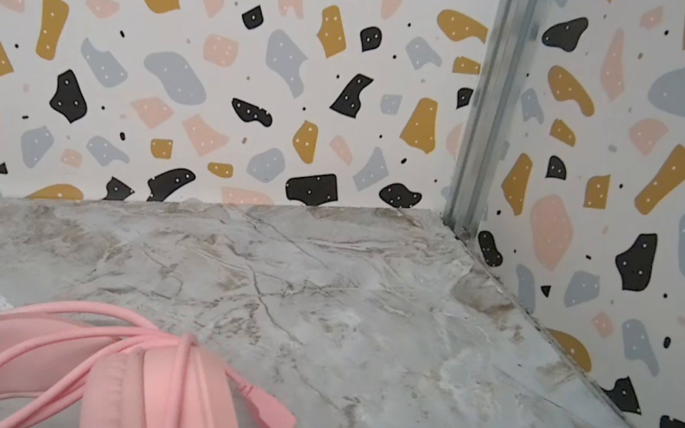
Input: Using depth, how far is the spot at <511, 202> from the spot at <196, 415>?
Options: 81.6 inches | 38.6 inches | 172.2 inches | 18.3 inches
Output: 18.3 inches
Input: Which has more distance from the camera: the spot at <327, 170> or the spot at <361, 262>?
Options: the spot at <361, 262> | the spot at <327, 170>
Output: the spot at <327, 170>
Input: distance from camera to the spot at <106, 255>?
Options: 15.0 inches | 8.5 inches | 26.6 inches
Output: 15.0 inches
Input: Along the camera's depth axis, how much farther is the spot at <27, 230> than the spot at <196, 415>?
Options: 10.0 inches | 16.3 inches | 6.1 inches
Output: 10.0 inches
Input: How far from the camera would you say the spot at <307, 278> is?
Options: 16.0 inches | 10.8 inches | 23.7 inches | 7.3 inches
Output: 16.0 inches
